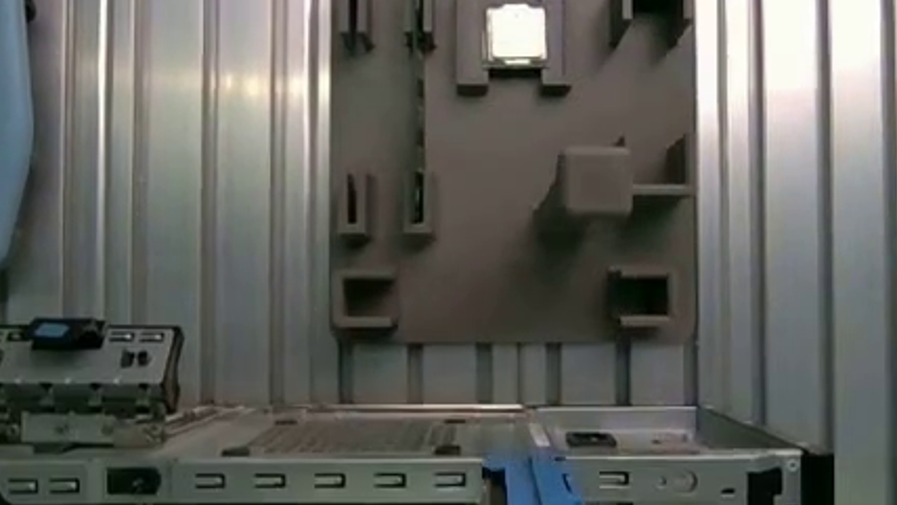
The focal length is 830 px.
### Jaw opening for the small silver chip located at [514, 26]? Give it in centimetres. Leave out the unit.
3.4

